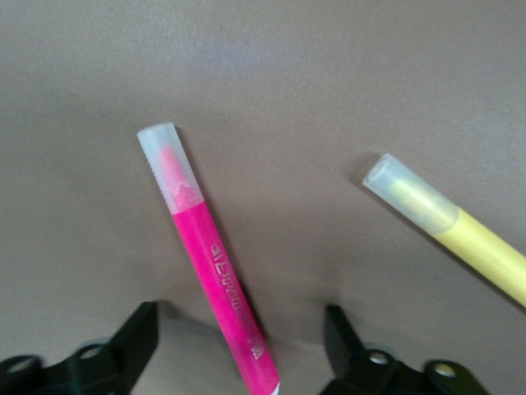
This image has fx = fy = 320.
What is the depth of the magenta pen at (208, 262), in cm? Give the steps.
Real size ≈ 1.4 cm
Endpoints: (194, 268), (226, 255)
Size in pixels = √((226 − 194)² + (268 − 255)²) = 35 px
Depth = focal length × real size ÷ size in pixels = 320 × 1.4 ÷ 35 = 12.8 cm
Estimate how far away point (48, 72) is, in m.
0.136
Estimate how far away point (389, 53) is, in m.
0.122
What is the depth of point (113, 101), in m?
0.136
